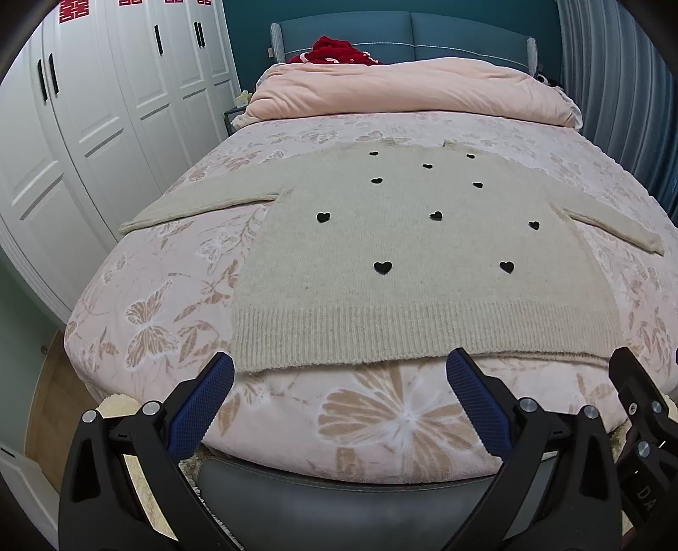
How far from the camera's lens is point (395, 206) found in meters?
0.37

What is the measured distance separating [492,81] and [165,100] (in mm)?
1755

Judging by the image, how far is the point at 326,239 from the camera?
1.087 ft

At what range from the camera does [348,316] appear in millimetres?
247

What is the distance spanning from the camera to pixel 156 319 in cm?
27.4

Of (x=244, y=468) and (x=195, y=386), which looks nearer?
(x=195, y=386)

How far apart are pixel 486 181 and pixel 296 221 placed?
35.4 cm

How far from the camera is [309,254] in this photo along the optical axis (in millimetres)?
316

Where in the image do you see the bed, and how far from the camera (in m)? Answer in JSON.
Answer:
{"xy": [140, 305], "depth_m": 0.292}

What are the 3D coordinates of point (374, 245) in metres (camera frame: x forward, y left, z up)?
(0.315, -0.044, 0.037)

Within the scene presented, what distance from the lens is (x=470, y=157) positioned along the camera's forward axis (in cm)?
48.8

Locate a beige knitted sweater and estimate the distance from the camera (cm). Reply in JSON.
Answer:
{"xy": [415, 263], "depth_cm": 28.6}

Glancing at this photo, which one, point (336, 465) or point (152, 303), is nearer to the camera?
point (336, 465)

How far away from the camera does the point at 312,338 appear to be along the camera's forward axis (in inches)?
9.20

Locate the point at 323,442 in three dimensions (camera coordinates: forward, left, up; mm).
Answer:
(184, 13, -138)

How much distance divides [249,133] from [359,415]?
94.7 centimetres

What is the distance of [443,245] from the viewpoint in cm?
30.2

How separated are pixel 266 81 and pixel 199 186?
0.81 meters

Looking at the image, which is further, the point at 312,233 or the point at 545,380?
the point at 312,233
